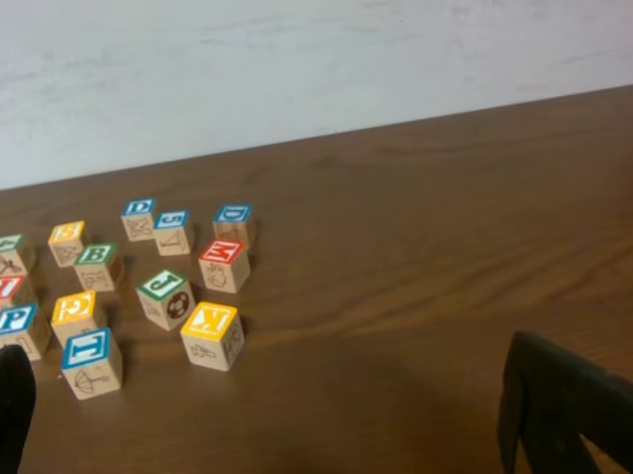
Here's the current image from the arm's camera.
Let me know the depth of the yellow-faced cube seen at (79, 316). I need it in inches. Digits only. 13.1
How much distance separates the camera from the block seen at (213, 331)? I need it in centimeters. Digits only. 30.0
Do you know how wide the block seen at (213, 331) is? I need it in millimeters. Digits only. 42
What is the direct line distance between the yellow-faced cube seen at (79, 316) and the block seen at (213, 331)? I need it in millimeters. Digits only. 103
